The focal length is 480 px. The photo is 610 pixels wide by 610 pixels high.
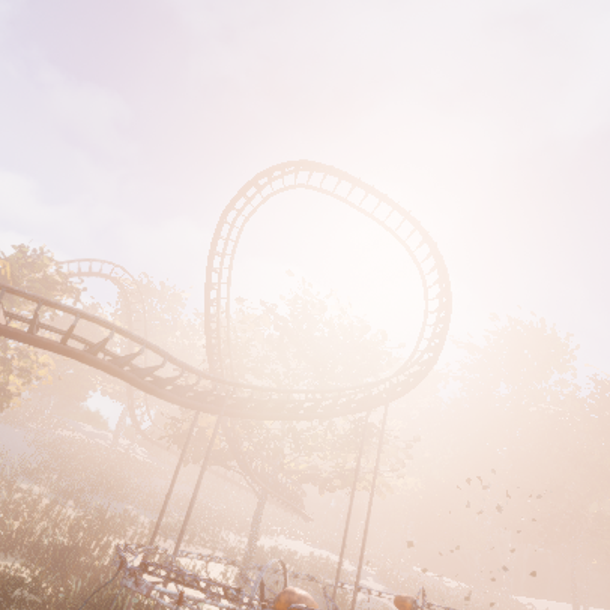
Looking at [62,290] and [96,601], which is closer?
[96,601]

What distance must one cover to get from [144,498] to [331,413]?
33.0 m

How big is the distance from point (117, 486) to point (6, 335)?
3870 cm

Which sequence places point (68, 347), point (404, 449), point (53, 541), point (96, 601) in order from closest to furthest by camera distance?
point (68, 347), point (96, 601), point (53, 541), point (404, 449)

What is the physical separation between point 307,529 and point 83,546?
40488 millimetres

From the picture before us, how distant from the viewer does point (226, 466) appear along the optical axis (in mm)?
32453

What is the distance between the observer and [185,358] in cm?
7363

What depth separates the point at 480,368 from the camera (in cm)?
7170

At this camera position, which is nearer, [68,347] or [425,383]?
[68,347]

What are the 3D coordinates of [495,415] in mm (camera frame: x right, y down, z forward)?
(25439, 14805, 61439)

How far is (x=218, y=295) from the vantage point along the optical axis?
25878 mm

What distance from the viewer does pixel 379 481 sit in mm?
32995

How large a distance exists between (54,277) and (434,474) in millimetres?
49120

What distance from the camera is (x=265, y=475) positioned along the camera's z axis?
31.6 metres

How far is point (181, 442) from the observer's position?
32.2 meters

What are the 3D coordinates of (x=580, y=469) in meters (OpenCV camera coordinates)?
(33.88, 20.26, 55.56)

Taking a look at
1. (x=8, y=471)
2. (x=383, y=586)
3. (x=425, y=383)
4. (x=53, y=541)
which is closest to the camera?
(x=53, y=541)

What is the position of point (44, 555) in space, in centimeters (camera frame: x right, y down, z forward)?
(-1312, 1285, 2587)

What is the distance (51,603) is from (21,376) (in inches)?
685

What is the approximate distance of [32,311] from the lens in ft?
113

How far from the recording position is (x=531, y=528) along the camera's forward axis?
59.7m

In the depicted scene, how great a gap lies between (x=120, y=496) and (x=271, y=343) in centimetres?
2651

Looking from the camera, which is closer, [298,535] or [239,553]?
[239,553]
